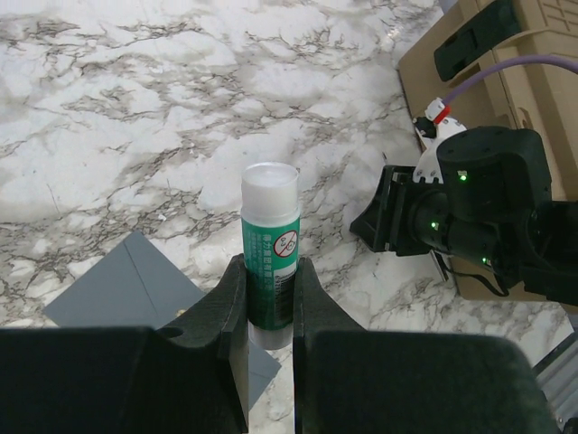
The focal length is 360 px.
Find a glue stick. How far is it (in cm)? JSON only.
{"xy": [269, 212], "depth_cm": 10.6}
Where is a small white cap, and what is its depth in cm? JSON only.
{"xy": [269, 193], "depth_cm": 10.3}
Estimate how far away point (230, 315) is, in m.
0.087
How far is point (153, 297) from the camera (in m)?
0.362
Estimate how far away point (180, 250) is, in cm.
38.5
